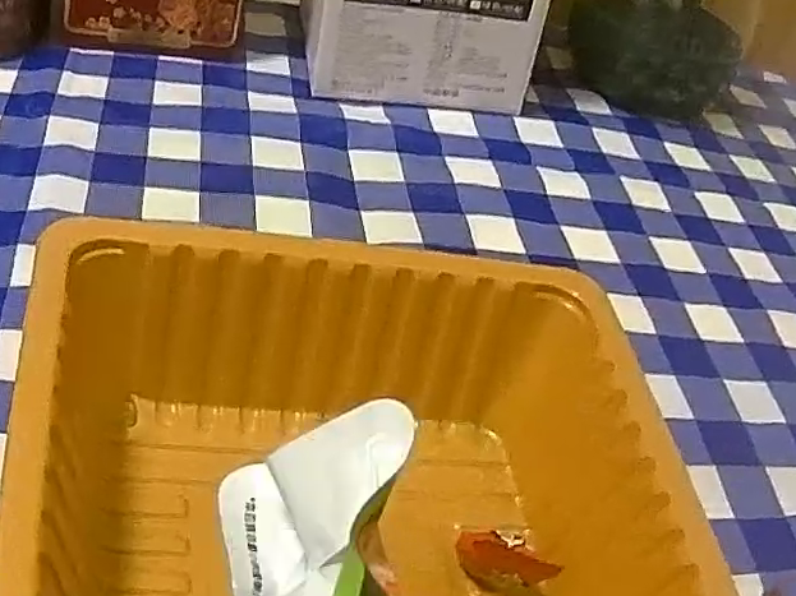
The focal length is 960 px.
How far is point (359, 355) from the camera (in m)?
0.36
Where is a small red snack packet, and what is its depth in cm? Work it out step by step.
Pixel: (500, 562)
Opposite edges: (459, 560), (550, 560)
Size in pixels = 550 - 459 = 91 px
Actual size: about 3.1 cm
Depth = focal length * actual size / size in pixels = 960 * 3.1 / 91 = 32.7 cm
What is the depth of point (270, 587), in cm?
14.8
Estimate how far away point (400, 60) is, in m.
0.53
